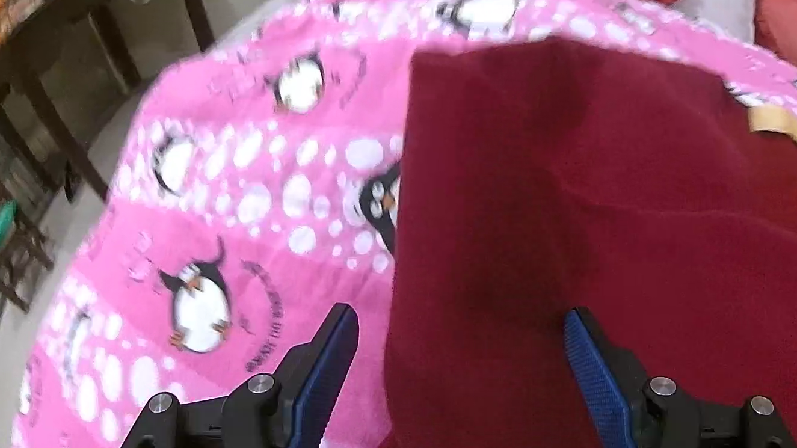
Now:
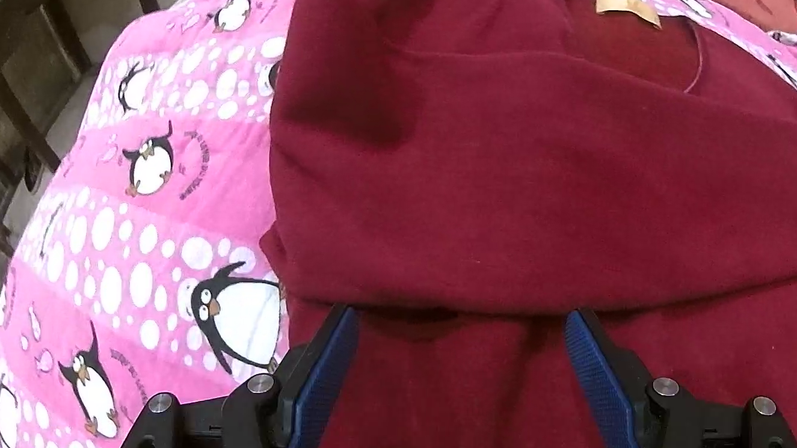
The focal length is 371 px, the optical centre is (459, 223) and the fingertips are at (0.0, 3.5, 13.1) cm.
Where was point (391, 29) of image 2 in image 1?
[542, 150]
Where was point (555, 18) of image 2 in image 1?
[719, 143]
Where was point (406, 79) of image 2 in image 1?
[574, 236]
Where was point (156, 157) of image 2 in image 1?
[205, 295]
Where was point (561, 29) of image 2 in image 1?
[726, 158]
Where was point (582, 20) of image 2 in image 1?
[740, 142]
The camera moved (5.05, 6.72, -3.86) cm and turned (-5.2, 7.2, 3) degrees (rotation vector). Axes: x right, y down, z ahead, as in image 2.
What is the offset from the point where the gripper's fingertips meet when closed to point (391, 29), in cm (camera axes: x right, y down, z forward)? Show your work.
Match in image 1: (542, 150)
Lens distortion: too large to triangulate
Depth: about 17.2 cm
Right of the camera: about -3.6 cm
Down from the camera: about -10.1 cm
From the fingertips = (right, down, depth) - fingertips = (-3.6, -10.1, 17.2) - (0.0, 3.5, 13.1) = (-3.6, -13.6, 4.1) cm
Would the fingertips close on that exact spot? no
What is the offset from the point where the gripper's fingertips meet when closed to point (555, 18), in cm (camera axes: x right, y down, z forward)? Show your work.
Match in image 1: (719, 143)
Lens distortion: too large to triangulate
Depth: about 18.5 cm
Right of the camera: about 5.5 cm
Down from the camera: about -11.7 cm
From the fingertips = (right, down, depth) - fingertips = (5.5, -11.7, 18.5) - (0.0, 3.5, 13.1) = (5.5, -15.2, 5.4) cm
Would the fingertips close on that exact spot? no
